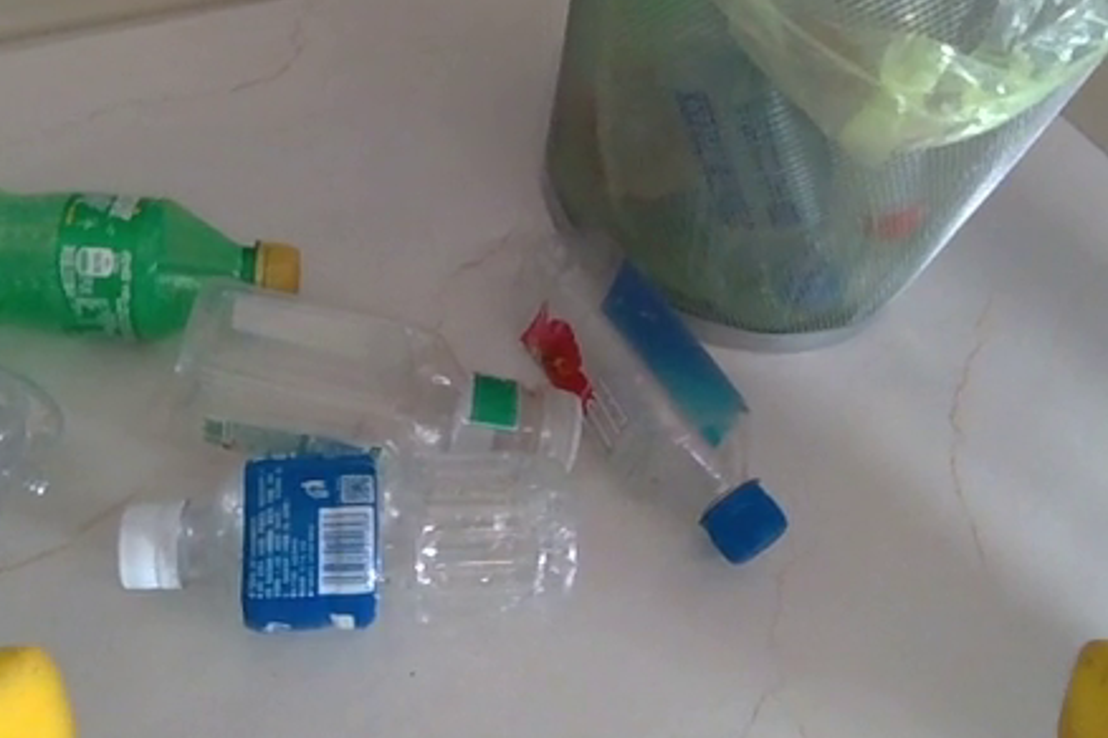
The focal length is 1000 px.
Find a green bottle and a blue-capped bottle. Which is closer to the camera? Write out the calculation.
Green bottle: pixel (41, 248), depth ~ 39.3 cm
Blue-capped bottle: pixel (669, 410), depth ~ 43.7 cm
Comparison: 39.3 < 43.7
Closer: green bottle
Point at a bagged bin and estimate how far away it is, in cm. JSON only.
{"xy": [823, 152], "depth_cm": 38.6}
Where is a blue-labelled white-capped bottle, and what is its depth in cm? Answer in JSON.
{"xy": [345, 537], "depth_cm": 34.1}
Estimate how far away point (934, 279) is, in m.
0.56
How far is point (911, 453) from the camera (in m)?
0.48
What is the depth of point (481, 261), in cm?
50.6
